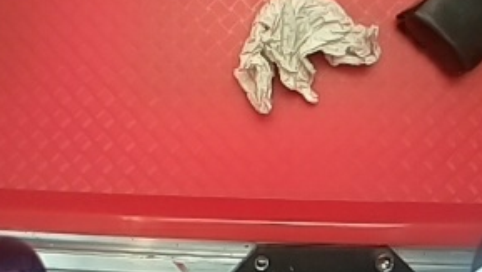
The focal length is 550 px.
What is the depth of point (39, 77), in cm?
32.3
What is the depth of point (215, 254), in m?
0.314
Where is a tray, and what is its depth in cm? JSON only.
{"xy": [74, 187], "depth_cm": 31.7}
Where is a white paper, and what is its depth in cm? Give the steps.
Location: (297, 45)
Edge pixels: (242, 86), (346, 13)
Apparent size = √((346 − 242)² + (86 − 13)²) = 127 px
Real size ≈ 7.2 cm
Depth = focal length × real size / apparent size = 550 × 7.2 / 127 = 31.2 cm
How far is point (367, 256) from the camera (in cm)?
28.5
